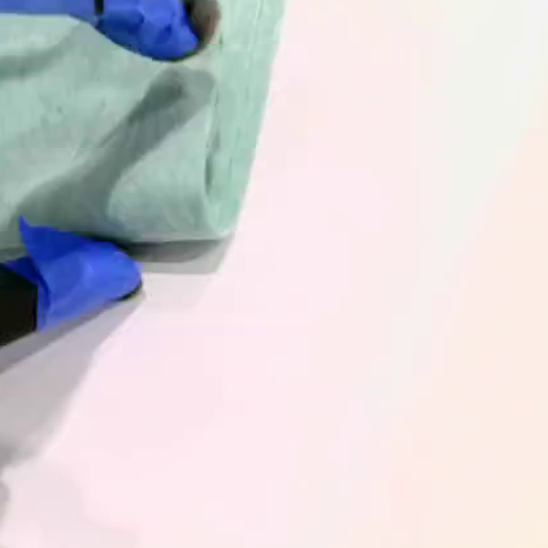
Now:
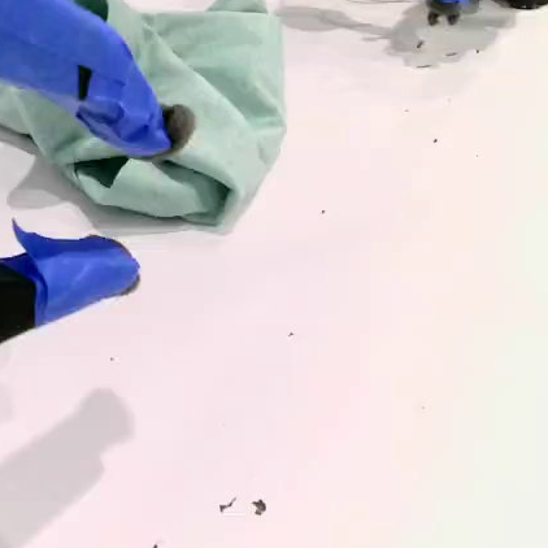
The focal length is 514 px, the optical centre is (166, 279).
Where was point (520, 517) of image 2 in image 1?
out of view
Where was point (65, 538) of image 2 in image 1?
out of view
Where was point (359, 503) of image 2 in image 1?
out of view
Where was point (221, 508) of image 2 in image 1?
out of view
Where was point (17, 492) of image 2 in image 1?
out of view
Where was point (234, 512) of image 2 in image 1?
out of view
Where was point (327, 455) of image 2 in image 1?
out of view
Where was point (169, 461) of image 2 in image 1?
out of view
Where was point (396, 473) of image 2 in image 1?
out of view
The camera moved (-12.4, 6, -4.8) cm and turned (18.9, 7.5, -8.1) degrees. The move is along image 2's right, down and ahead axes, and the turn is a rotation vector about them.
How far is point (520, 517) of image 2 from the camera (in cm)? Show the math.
In image 1: out of view, so can't triangulate
Depth ≈ 10.0 cm
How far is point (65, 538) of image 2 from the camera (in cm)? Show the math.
In image 1: out of view, so can't triangulate
Depth ≈ 10.0 cm
